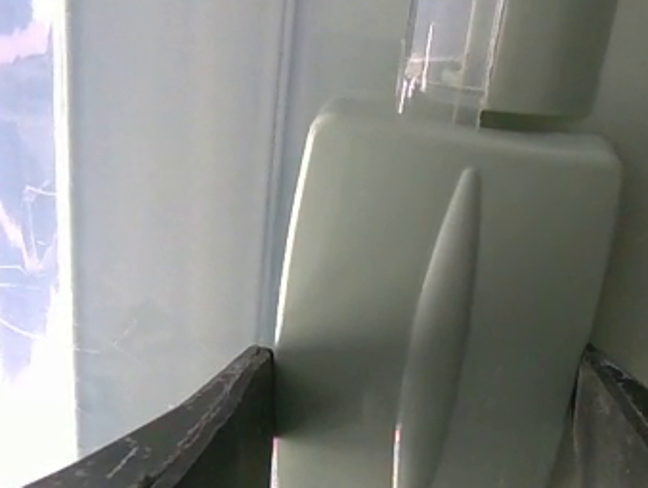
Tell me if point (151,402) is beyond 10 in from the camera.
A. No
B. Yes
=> A
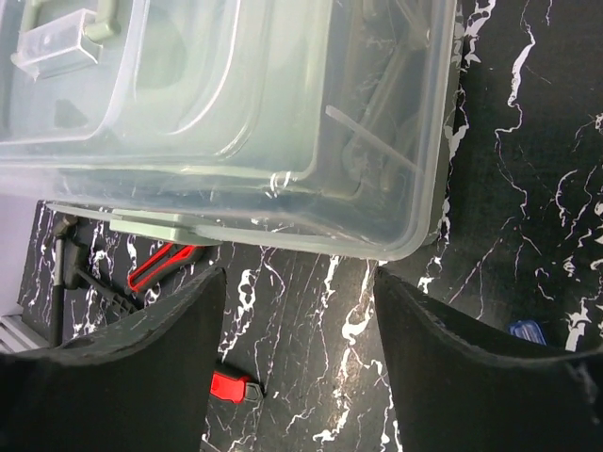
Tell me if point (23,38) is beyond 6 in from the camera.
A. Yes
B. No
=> A
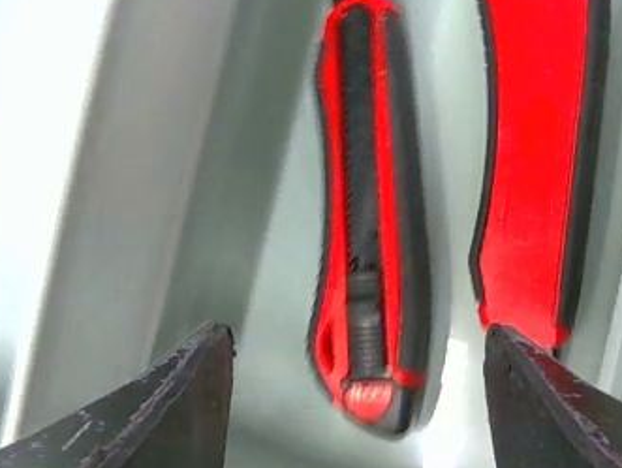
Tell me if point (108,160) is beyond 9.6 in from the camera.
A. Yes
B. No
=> B
